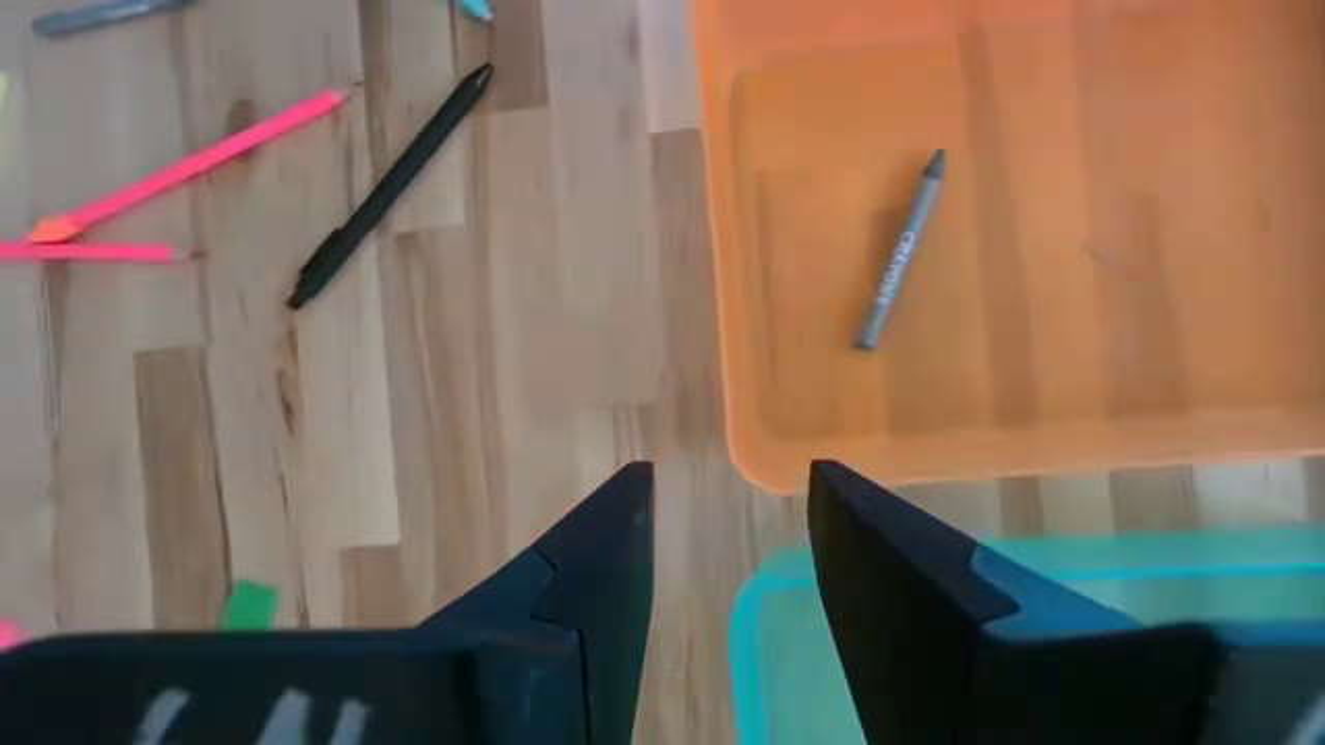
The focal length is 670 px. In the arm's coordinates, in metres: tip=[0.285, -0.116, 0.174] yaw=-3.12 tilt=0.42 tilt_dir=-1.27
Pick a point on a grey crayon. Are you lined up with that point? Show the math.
Grey crayon: at (866, 340)
Spot straight below the gripper: (754, 433)
Gap right in the picture ≈ 0.047 m
Gap up in the picture ≈ 0.039 m
Picture right, in the arm's axes = (cos(yaw), sin(yaw)) = (cos(-3.12), sin(-3.12)) = (-1.000, -0.022)
Picture up, in the arm's axes = (-sin(yaw), cos(yaw)) = (0.022, -1.000)
Move = gap right × picture right + gap up × picture up = 0.047 × (-1.000, -0.022) + 0.039 × (0.022, -1.000) = (-0.046, -0.040) m
New position = tip + move = (0.285, -0.116) + (-0.046, -0.040) = (0.239, -0.156) m
Length of the move = √((-0.046)² + (-0.040)²) = 0.061 m
Lined up (within 0.02 m)? 0.061 ≥ 0.02, so no
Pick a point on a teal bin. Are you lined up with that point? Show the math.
Teal bin: at (1245, 576)
Spot straight below the gripper: (754, 433)
Gap right in the picture ≈ 0.198 m
Gap up in the picture ≈ -0.057 m
Picture right, in the arm's axes = (cos(yaw), sin(yaw)) = (cos(-3.12), sin(-3.12)) = (-1.000, -0.022)
Picture up, in the arm's axes = (-sin(yaw), cos(yaw)) = (0.022, -1.000)
Move = gap right × picture right + gap up × picture up = 0.198 × (-1.000, -0.022) + (-0.057) × (0.022, -1.000) = (-0.199, 0.053) m
New position = tip + move = (0.285, -0.116) + (-0.199, 0.053) = (0.086, -0.063) m
Length of the move = √((-0.199)² + 0.053²) = 0.206 m
Lined up (within 0.02 m)? 0.206 ≥ 0.02, so no
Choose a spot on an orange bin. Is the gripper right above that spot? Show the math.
Orange bin: at (1106, 330)
Spot straight below the gripper: (754, 433)
Gap right in the picture ≈ 0.145 m
Gap up in the picture ≈ 0.043 m
Picture right, in the arm's axes = (cos(yaw), sin(yaw)) = (cos(-3.12), sin(-3.12)) = (-1.000, -0.022)
Picture up, in the arm's axes = (-sin(yaw), cos(yaw)) = (0.022, -1.000)
Move = gap right × picture right + gap up × picture up = 0.145 × (-1.000, -0.022) + 0.043 × (0.022, -1.000) = (-0.144, -0.046) m
New position = tip + move = (0.285, -0.116) + (-0.144, -0.046) = (0.141, -0.162) m
Length of the move = √((-0.144)² + (-0.046)²) = 0.151 m
Lined up (within 0.02 m)? 0.151 ≥ 0.02, so no
